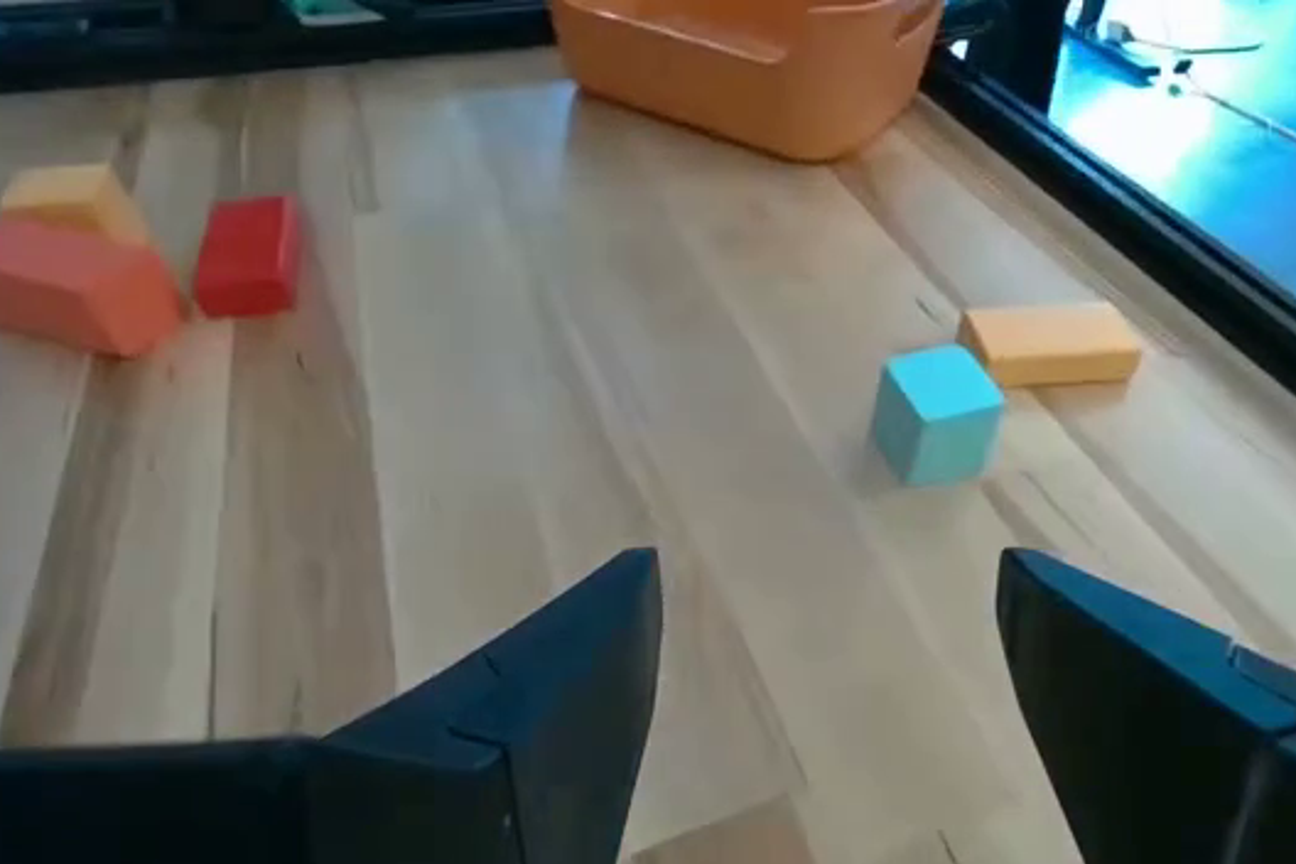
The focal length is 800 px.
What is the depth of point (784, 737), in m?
0.20
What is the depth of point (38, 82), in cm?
41.0
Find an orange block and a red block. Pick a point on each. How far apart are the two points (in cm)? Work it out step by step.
Orange block: pixel (69, 285), depth ≈ 25.9 cm
Red block: pixel (249, 258), depth ≈ 30.0 cm
Difference in the image plane ≈ 3.7 cm
Depth difference = 30.0 − 25.9 = 4.1 cm
Straight-line distance = √(difference in the image plane² + depth difference²) = √(3.7² + 4.1²) = 5.5 cm
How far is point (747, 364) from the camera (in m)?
0.29
